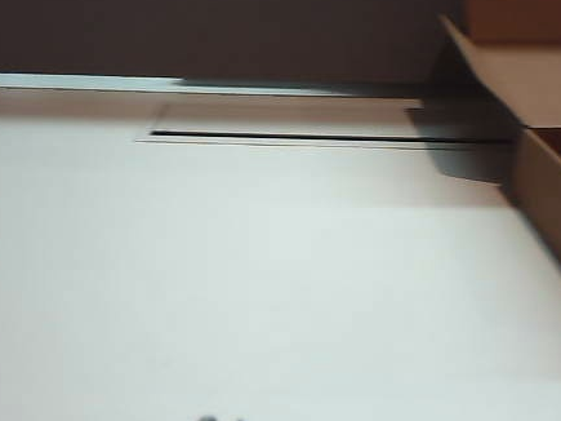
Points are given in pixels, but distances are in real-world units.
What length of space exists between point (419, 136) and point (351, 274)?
263mm

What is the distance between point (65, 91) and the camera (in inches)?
28.58

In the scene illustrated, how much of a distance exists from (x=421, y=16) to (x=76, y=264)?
0.47m

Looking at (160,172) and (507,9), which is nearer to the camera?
(160,172)

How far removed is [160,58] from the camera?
69.7 centimetres

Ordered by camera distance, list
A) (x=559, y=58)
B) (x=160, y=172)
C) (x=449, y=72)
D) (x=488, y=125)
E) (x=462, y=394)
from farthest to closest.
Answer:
(x=449, y=72), (x=488, y=125), (x=559, y=58), (x=160, y=172), (x=462, y=394)

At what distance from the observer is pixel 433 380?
12.41 inches

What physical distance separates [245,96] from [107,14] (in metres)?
0.18

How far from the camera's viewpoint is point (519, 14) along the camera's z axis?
618mm

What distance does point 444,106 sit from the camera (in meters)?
0.69

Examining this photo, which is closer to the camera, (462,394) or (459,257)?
(462,394)

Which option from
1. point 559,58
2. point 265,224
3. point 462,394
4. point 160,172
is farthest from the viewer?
point 559,58

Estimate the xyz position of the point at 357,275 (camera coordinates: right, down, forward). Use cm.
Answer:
(5.3, 4.4, 39.7)

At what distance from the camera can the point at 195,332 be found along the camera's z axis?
1.136 ft

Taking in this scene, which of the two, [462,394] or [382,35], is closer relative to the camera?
[462,394]

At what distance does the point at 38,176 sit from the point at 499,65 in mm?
445

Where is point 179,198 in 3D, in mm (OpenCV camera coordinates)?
(-84, -10, 490)

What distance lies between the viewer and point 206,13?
0.67 meters

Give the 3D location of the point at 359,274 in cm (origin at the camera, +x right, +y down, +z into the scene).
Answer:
(5.3, 4.3, 39.7)

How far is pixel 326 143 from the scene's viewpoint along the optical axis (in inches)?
23.25

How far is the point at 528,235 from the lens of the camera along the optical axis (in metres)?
0.44

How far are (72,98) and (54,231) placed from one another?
0.31 metres

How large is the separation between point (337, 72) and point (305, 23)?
0.228 feet
